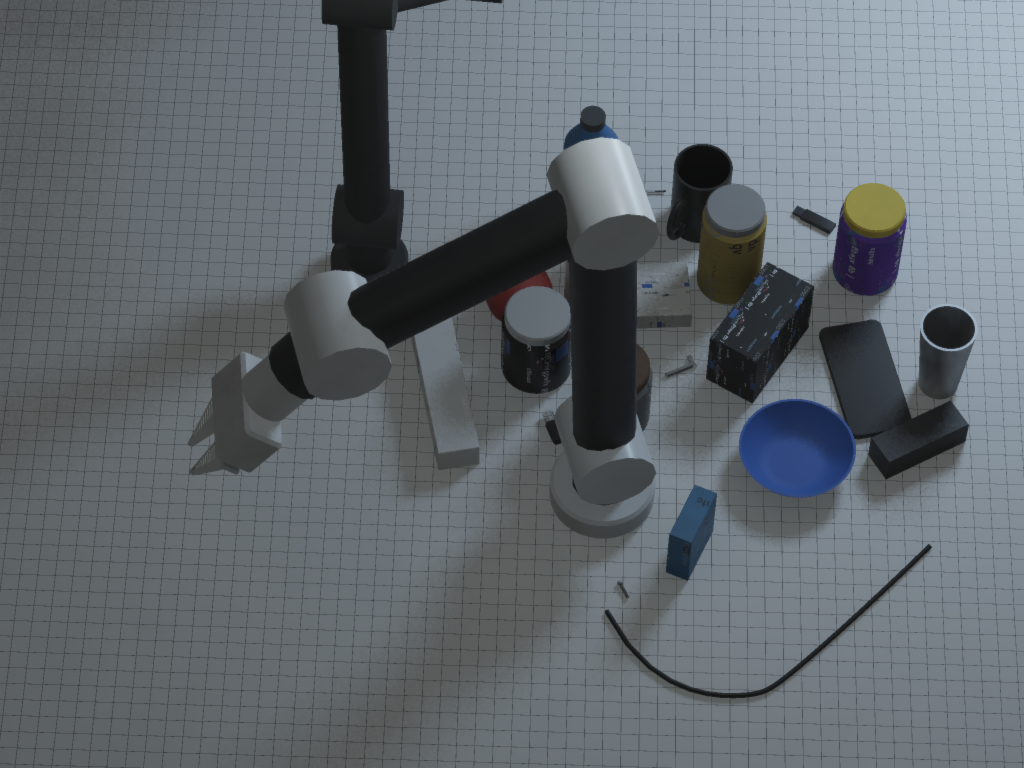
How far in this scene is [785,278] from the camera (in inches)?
167.45

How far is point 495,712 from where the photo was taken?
402.7cm

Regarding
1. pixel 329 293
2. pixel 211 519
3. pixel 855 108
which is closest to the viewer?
pixel 329 293

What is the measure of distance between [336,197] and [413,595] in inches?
18.98

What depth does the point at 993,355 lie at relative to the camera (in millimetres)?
4301

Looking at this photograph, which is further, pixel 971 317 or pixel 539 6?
pixel 539 6

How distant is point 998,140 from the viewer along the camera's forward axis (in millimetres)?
4479

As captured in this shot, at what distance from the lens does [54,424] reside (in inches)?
166.63

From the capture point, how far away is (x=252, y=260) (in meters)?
4.37

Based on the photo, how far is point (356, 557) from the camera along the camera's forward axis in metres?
4.14

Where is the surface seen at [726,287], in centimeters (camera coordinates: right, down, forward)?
(25.4, -11.4, 430.1)

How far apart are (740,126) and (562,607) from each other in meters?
0.72

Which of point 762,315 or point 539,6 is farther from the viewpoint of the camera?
point 539,6

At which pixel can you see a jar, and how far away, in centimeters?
(536, 340), 417.1 centimeters

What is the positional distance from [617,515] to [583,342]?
32.4 centimetres

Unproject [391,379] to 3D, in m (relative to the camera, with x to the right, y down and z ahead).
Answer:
(-0.141, -0.005, 4.272)

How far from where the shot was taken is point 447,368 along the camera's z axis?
4238 millimetres

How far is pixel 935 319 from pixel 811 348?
0.545 feet
